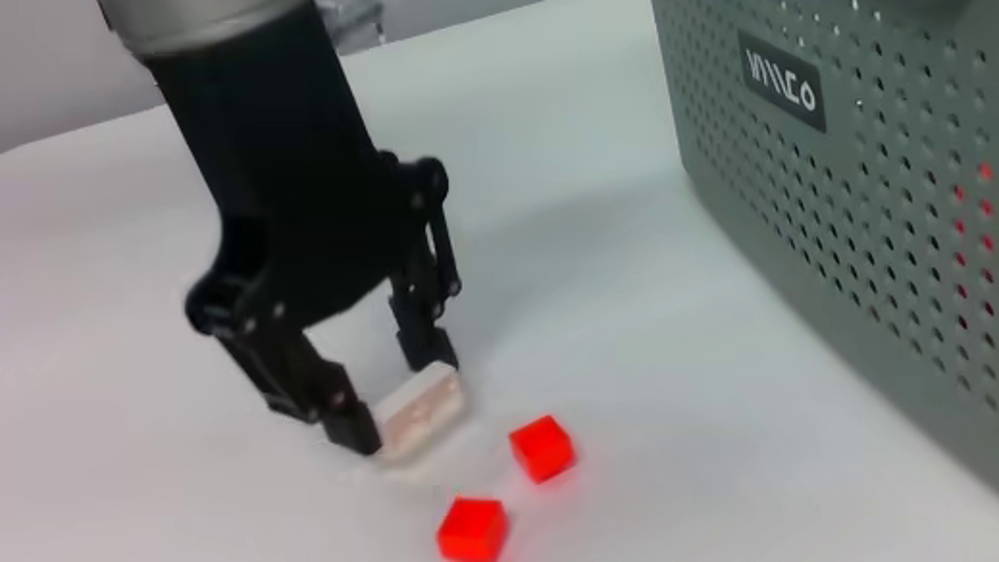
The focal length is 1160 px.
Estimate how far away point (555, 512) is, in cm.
36.8
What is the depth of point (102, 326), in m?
0.516
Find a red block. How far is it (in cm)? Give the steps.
Position in the image: (541, 443)
Opposite edges: (531, 424), (556, 473)
Apparent size = sqrt((556 - 531)**2 + (473 - 424)**2) = 55 px
Physical size ~ 1.8 cm
Distance = focal length * physical size / apparent size = 1160 * 1.8 / 55 = 38.0 cm
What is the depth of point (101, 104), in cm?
77.9
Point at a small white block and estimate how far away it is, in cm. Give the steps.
Position in the image: (430, 403)
Opposite edges: (381, 440), (459, 381)
Apparent size = sqrt((459 - 381)**2 + (440 - 381)**2) = 98 px
Physical size ~ 3.4 cm
Distance = focal length * physical size / apparent size = 1160 * 3.4 / 98 = 40.2 cm
